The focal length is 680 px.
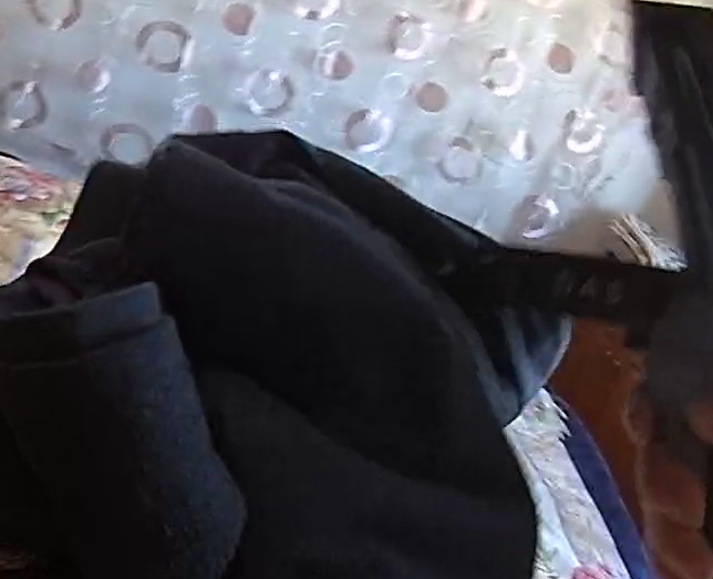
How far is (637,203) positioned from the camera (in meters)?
2.276

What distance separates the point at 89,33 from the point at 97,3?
89 millimetres

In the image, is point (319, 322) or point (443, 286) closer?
point (319, 322)

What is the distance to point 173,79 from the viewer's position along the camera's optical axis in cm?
178.6

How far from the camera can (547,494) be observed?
1178 millimetres

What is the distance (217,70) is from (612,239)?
54.96 inches

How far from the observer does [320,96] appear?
191.9cm

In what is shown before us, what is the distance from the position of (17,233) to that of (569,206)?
179.2 centimetres

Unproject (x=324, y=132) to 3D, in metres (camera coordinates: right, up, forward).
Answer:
(-0.074, 0.455, 1.964)

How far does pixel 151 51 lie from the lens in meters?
1.741

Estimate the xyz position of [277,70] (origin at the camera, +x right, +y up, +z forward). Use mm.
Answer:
(-189, 616, 1853)

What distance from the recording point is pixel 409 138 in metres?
2.026

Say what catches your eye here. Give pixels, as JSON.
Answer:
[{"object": "dark navy fleece garment", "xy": [265, 373]}]

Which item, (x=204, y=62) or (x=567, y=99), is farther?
(x=567, y=99)

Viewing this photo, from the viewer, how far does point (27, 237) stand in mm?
891

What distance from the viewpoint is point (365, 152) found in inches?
79.44

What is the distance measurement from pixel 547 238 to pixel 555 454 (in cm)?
103.4
